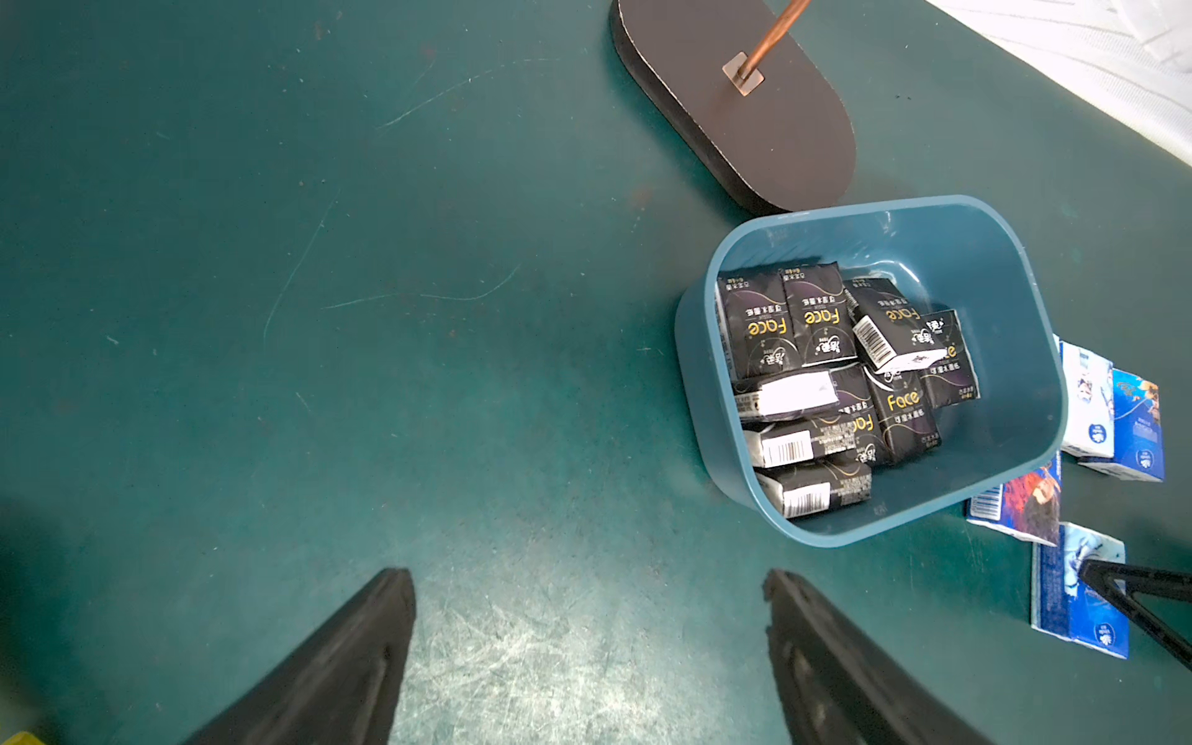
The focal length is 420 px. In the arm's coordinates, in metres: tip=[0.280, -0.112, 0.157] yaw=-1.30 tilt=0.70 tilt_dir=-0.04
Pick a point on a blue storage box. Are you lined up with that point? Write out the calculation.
Blue storage box: at (1007, 388)
Where the gripper would land if lowered vertically: (527, 509)
Error right in the picture: about 0.318 m
Error up in the picture: about 0.068 m
Picture right, in the arm's axes = (cos(yaw), sin(yaw)) = (cos(-1.30), sin(-1.30)) = (0.267, -0.964)
Picture up, in the arm's axes = (-sin(yaw), cos(yaw)) = (0.964, 0.267)
Move = error right * picture right + error up * picture up = 0.318 * (0.267, -0.964) + 0.068 * (0.964, 0.267) = (0.150, -0.288) m
Goal = tip + move = (0.280, -0.112) + (0.150, -0.288) = (0.430, -0.400) m
Distance to move = sqrt(0.150^2 + (-0.288)^2) = 0.325 m
Lined up (within 0.02 m)? 0.325 >= 0.02, so no
